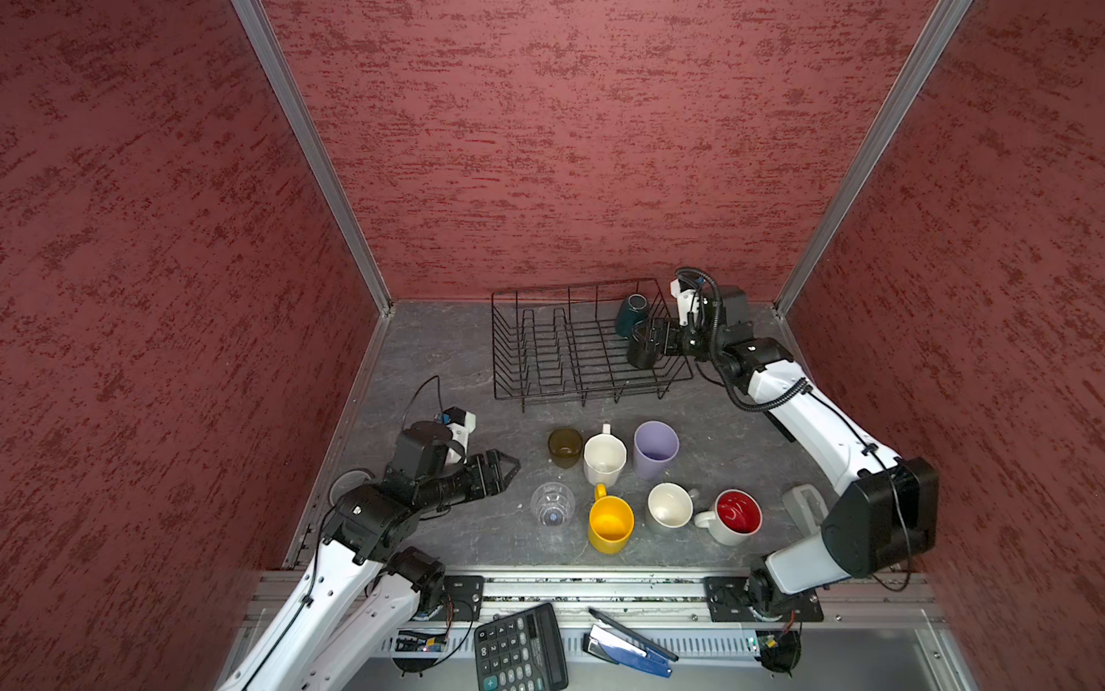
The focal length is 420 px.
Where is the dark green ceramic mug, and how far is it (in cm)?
(636, 308), 105.0 cm
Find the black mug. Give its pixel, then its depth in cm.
(646, 357), 105.7 cm
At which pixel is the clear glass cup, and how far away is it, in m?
(553, 504), 0.857 m
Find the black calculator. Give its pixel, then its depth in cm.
(521, 649), 68.7 cm
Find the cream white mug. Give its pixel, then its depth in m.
(670, 504), 0.822 m
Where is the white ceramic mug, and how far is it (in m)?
(605, 454), 0.883 m
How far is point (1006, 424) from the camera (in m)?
0.639
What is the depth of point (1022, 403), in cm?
61.8
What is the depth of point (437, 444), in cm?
54.6
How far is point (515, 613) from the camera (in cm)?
73.3
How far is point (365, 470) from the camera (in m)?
0.902
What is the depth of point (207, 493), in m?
0.655
